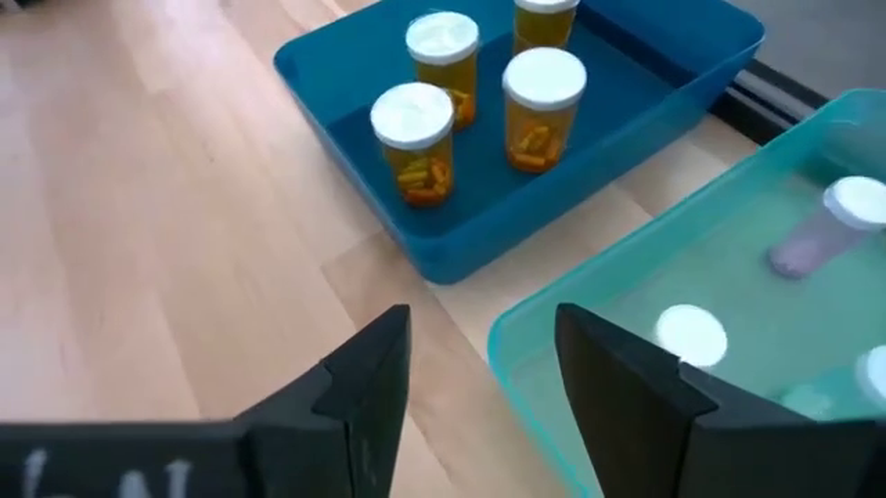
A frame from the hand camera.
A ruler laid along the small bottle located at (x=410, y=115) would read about 7 centimeters.
